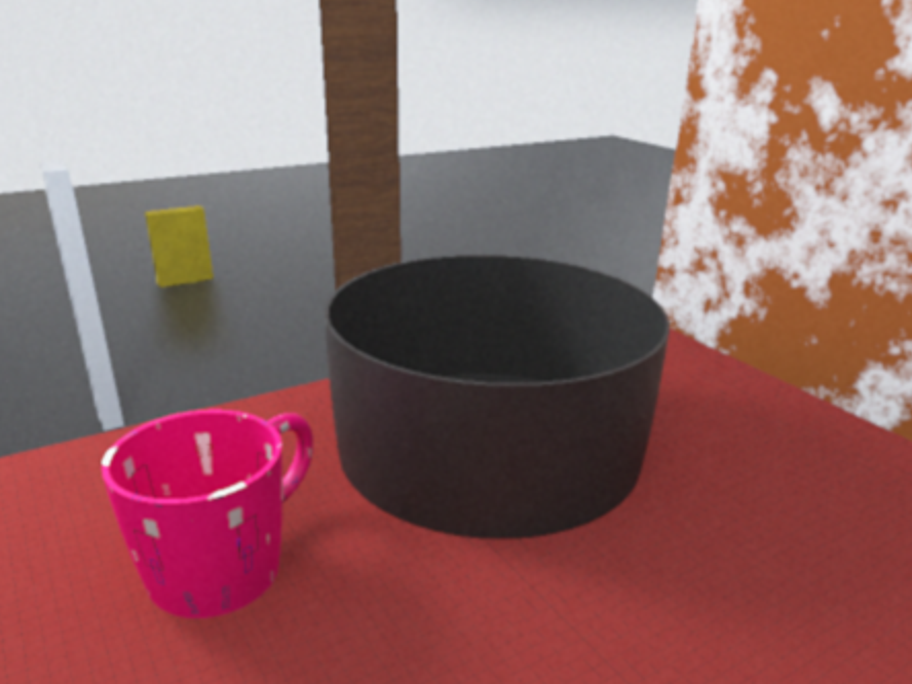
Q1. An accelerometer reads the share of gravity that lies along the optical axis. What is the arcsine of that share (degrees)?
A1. 24°

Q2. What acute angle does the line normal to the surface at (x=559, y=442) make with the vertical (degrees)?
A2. 89°

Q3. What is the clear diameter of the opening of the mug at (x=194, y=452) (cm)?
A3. 8.0 cm

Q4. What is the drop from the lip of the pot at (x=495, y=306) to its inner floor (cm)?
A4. 10.1 cm

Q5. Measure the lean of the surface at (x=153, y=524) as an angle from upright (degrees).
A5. 3°

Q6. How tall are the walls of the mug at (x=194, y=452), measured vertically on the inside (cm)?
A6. 7.4 cm

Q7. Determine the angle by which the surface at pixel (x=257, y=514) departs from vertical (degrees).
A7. 4°

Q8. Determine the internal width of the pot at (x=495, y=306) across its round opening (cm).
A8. 21.5 cm

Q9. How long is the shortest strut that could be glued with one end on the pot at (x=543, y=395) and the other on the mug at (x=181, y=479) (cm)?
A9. 2.1 cm

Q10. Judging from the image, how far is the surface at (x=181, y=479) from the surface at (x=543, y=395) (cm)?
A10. 20.6 cm

